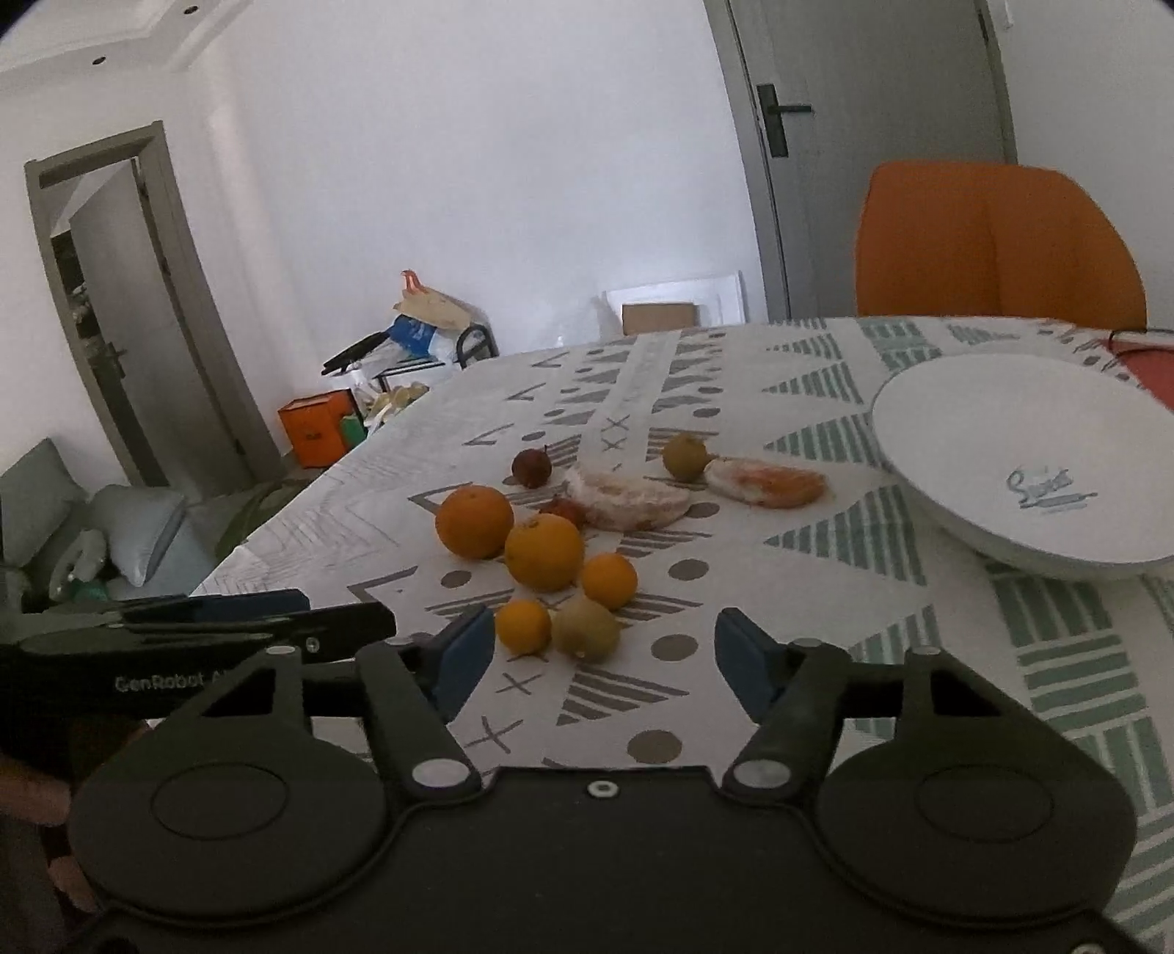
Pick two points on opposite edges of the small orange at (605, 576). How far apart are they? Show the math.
Physical size: about 2.5 cm
Edges: (584, 565), (635, 593)
Size in the image = sqrt((635 - 584)^2 + (593 - 565)^2) = 58 px
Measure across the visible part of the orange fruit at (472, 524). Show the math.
Physical size: about 4.0 cm
Edges: (458, 556), (489, 488)
Size in the image = sqrt((489 - 458)^2 + (556 - 488)^2) = 75 px
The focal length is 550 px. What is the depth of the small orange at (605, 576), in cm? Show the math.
Distance from the camera = focal length * physical size / size in the image = 550 * 2.5 / 58 = 23.7 cm
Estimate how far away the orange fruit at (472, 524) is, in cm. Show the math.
Distance from the camera = focal length * physical size / size in the image = 550 * 4.0 / 75 = 29.3 cm
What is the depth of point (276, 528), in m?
0.383
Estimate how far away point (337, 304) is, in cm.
205.8
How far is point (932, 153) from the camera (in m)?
1.160
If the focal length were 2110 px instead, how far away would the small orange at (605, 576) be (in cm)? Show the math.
Distance from the camera = focal length * physical size / size in the image = 2110 * 2.5 / 58 = 90.9 cm
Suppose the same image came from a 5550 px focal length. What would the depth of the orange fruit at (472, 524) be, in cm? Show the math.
Distance from the camera = focal length * physical size / size in the image = 5550 * 4.0 / 75 = 296.0 cm
